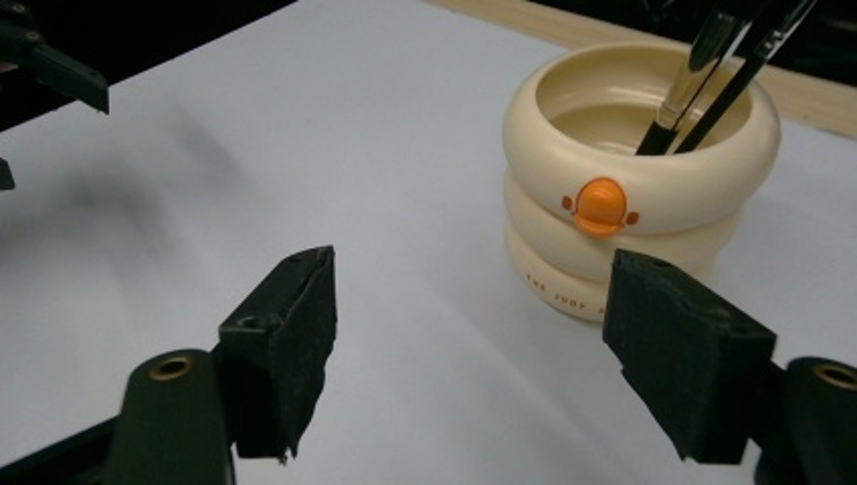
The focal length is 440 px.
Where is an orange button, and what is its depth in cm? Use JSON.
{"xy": [603, 205], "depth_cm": 15.1}
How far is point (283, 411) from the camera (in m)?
0.070
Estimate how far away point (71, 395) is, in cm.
24.2
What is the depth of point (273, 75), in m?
0.439
